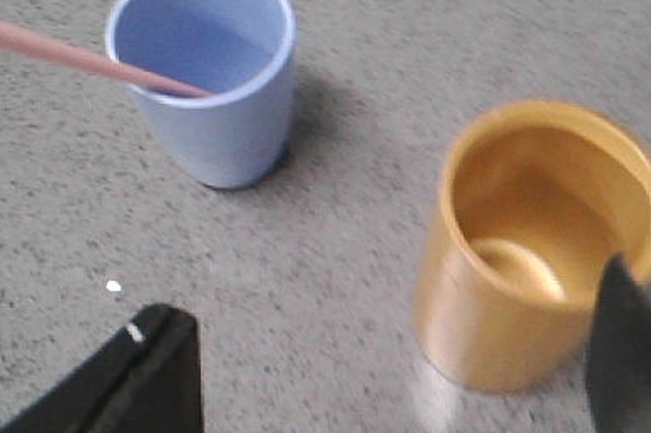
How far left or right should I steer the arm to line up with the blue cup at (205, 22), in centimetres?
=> 8.5 centimetres left.
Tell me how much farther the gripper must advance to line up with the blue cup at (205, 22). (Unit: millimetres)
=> Around 287 millimetres.
